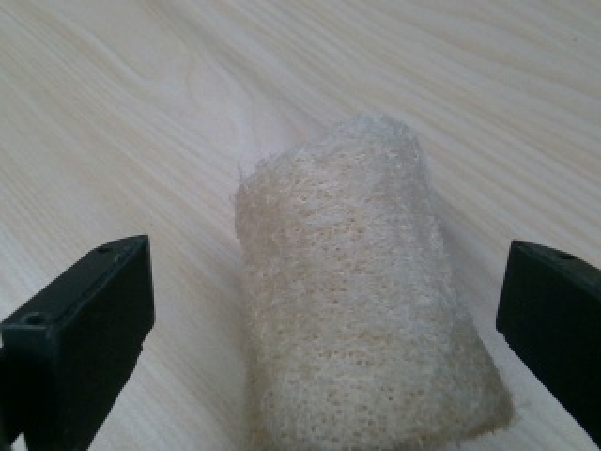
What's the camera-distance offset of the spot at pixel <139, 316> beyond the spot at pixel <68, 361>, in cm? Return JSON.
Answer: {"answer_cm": 2.5}
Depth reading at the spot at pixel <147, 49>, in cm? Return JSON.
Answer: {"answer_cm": 19.3}
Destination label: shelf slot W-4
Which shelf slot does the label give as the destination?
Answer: Slot W-4
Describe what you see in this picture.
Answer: A beige, fibrous loofah lies on a light wood-grain surface between two black gripper fingers.
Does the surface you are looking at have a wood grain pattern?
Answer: Yes, the surface has a wood grain pattern.
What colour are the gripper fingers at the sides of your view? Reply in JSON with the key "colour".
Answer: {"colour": "black"}
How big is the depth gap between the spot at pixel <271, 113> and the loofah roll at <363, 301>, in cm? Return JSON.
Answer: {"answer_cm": 9.4}
